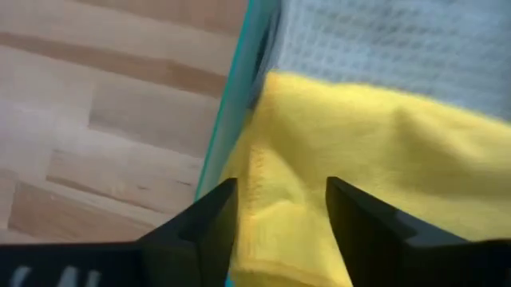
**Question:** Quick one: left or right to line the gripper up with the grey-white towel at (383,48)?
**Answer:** right

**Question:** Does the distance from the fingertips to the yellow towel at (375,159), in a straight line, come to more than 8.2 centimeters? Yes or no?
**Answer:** no

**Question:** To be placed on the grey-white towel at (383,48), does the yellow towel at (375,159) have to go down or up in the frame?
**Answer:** up

